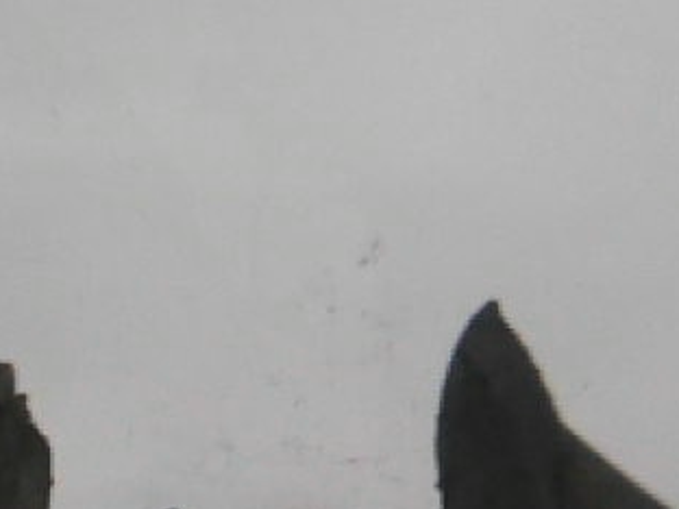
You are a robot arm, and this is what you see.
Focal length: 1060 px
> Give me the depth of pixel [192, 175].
232 millimetres.
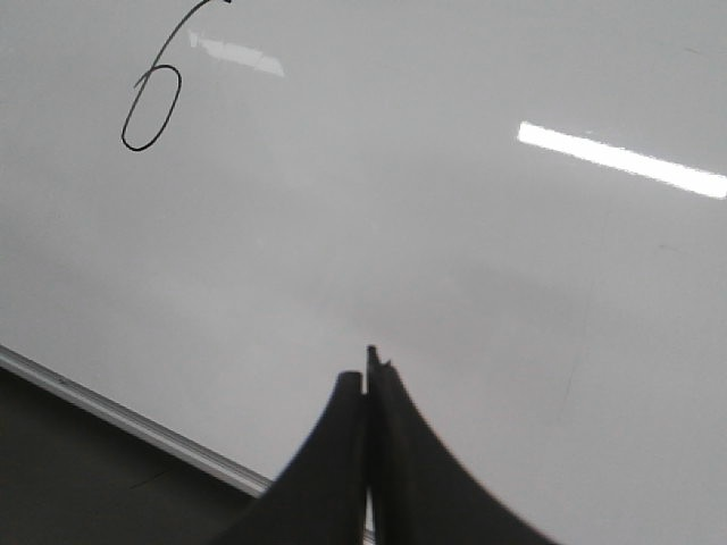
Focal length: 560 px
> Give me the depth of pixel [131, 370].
441 millimetres.
